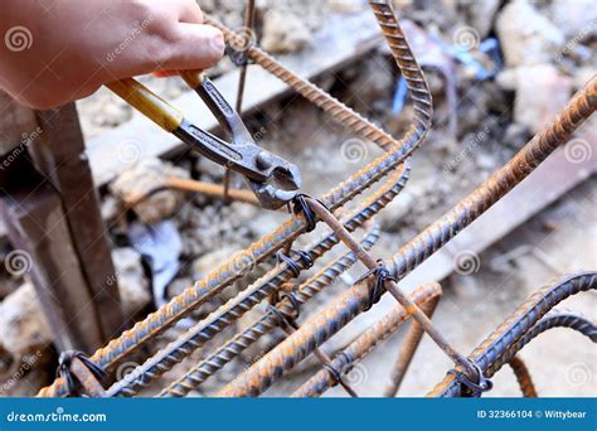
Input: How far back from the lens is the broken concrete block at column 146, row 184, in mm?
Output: 1426 mm
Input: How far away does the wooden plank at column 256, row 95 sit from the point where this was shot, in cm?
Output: 160.4 cm
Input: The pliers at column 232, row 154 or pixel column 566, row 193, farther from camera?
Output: Pixel column 566, row 193
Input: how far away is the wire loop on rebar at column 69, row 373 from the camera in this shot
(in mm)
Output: 740 mm
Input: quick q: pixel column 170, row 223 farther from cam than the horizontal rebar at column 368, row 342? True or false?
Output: True
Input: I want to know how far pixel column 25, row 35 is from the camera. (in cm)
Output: 73.5 cm
